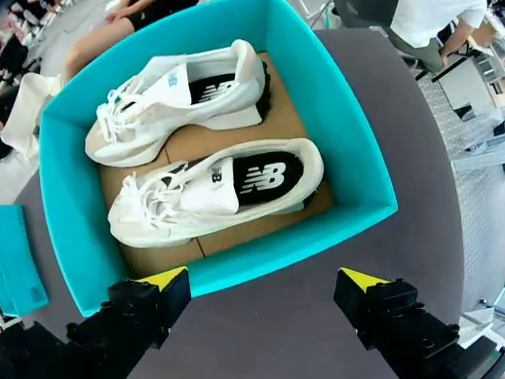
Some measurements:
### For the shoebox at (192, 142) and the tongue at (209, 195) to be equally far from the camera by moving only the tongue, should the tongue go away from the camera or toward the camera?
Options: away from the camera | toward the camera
away from the camera

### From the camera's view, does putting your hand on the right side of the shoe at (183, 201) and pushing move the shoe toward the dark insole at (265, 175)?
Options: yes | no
no

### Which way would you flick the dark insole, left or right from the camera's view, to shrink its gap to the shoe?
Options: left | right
left

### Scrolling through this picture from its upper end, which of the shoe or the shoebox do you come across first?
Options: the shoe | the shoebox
the shoebox

